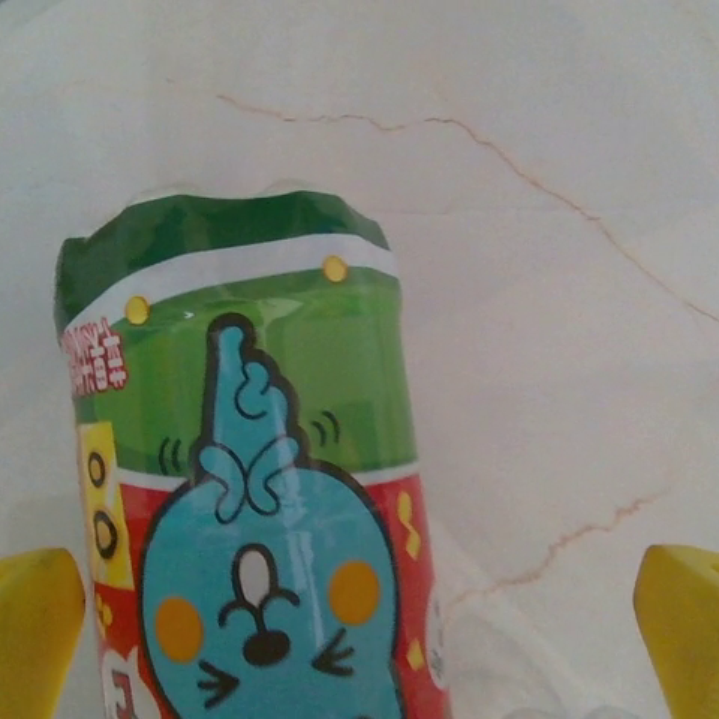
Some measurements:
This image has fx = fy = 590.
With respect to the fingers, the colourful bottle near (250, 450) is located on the left.
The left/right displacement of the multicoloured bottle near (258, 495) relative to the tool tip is 14 millimetres left.
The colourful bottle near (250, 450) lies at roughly 80 millimetres from the camera.
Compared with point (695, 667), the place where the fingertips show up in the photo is higher.
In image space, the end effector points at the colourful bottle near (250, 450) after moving up.
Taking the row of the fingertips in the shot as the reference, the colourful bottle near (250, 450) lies above it.
